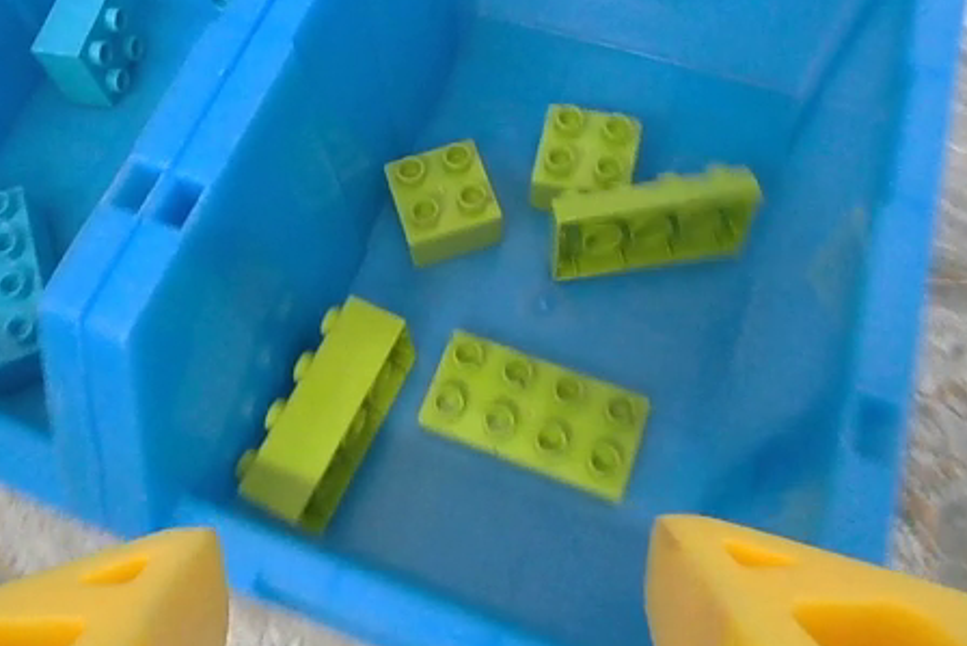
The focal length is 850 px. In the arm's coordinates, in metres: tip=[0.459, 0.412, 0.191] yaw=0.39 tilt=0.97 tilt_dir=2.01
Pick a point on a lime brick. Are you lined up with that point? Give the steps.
Lime brick: at (501, 402)
Going straight down, the gripper lands at: (471, 644)
Offset right in the image ≈ 0.010 m
Offset up in the image ≈ 0.069 m
Image right, in the arm's axes = (cos(yaw), sin(yaw)) = (cos(0.39), sin(0.39)) = (0.925, 0.380)
Image up, in the arm's axes = (-sin(yaw), cos(yaw)) = (-0.380, 0.925)
Move = offset right · image right + offset up · image up = 0.010 · (0.925, 0.380) + 0.069 · (-0.380, 0.925) = (-0.017, 0.068) m
Target = tip + move = (0.459, 0.412) + (-0.017, 0.068) = (0.442, 0.480) m
Distance to move = √((-0.017)² + 0.068²) = 0.070 m
Lined up (within 0.02 m)? 0.070 ≥ 0.02, so no
